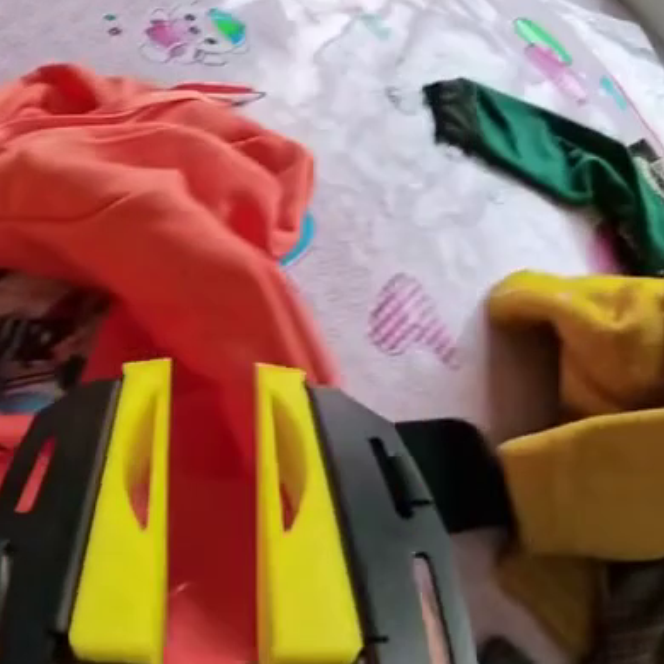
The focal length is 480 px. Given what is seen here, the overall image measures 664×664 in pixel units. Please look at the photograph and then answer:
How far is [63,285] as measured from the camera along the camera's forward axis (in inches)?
14.05

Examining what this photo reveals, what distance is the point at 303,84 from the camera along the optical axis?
58.5 cm

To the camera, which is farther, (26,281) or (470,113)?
(470,113)

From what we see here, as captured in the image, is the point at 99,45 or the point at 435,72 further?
the point at 435,72

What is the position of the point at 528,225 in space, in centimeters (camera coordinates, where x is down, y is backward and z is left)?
(-14.9, -65.8, -28.3)

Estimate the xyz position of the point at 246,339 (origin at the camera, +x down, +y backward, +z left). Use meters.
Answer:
(0.004, -0.281, 0.051)

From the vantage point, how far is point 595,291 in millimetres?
498

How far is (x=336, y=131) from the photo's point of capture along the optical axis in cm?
57.3

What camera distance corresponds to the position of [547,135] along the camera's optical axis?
0.752 metres

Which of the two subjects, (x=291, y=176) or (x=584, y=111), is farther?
(x=584, y=111)

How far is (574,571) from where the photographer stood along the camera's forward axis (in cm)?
48.9

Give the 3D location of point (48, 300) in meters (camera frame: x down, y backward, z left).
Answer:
(-0.030, -0.349, 0.235)

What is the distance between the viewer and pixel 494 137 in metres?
0.675

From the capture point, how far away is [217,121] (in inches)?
17.79

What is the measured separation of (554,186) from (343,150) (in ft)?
1.171

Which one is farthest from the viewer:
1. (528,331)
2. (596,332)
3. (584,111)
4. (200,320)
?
(584,111)

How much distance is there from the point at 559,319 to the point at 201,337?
371 mm

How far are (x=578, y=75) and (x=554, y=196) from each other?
487 mm

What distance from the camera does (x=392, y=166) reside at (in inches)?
23.19

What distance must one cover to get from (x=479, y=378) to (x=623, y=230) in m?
0.444

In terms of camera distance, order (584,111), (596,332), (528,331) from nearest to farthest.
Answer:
1. (596,332)
2. (528,331)
3. (584,111)

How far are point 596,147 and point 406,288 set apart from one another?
516mm

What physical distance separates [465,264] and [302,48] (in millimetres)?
371
